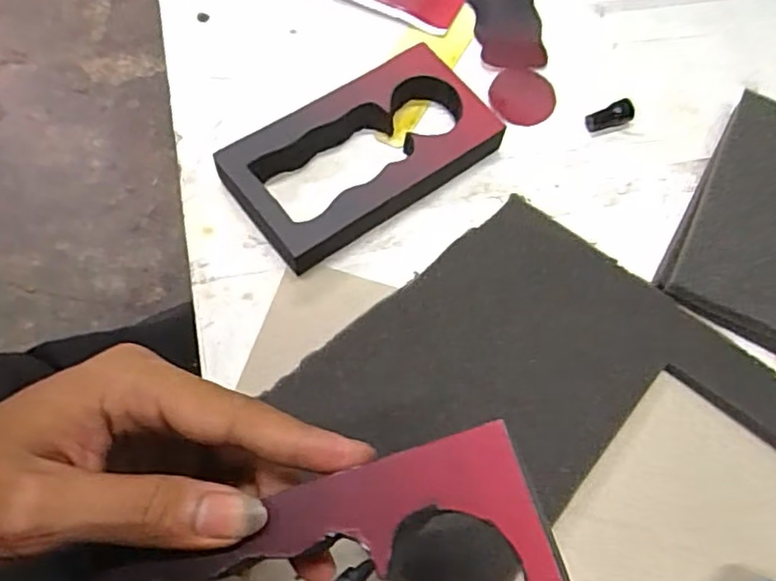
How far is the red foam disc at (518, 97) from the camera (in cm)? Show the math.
Endpoints: (488, 97), (555, 97)
Real size ~ 4.2 cm
Apparent size = 555 - 488 = 67 px
Focal length ~ 630 px
Distance from the camera = focal length * real size / apparent size = 630 * 4.2 / 67 = 39.5 cm
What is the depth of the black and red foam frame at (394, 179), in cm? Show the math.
Endpoints: (250, 219), (465, 83)
Real size ~ 14.7 cm
Apparent size = sqrt((465 - 250)**2 + (219 - 83)**2) = 254 px
Distance from the camera = focal length * real size / apparent size = 630 * 14.7 / 254 = 36.5 cm
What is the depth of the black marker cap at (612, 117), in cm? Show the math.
Endpoints: (586, 128), (634, 107)
Real size ~ 3.2 cm
Apparent size = sqrt((634 - 586)**2 + (128 - 107)**2) = 52 px
Distance from the camera = focal length * real size / apparent size = 630 * 3.2 / 52 = 38.8 cm
